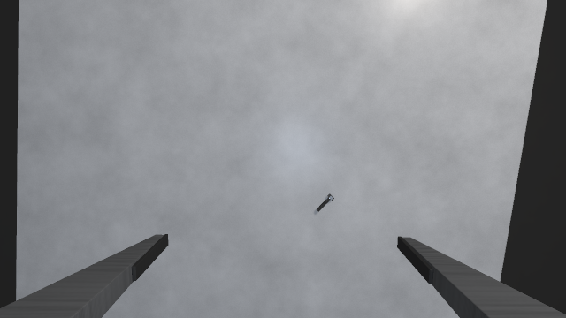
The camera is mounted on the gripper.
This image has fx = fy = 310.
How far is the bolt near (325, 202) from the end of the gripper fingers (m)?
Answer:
0.179 m
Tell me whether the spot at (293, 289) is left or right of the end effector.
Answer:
Right
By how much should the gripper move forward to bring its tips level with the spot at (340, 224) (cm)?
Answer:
17.5 cm
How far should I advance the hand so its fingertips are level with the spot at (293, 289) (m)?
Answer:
0.173 m
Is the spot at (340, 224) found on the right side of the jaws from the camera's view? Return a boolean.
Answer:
True
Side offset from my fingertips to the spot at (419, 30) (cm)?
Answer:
Right by 13.5 cm
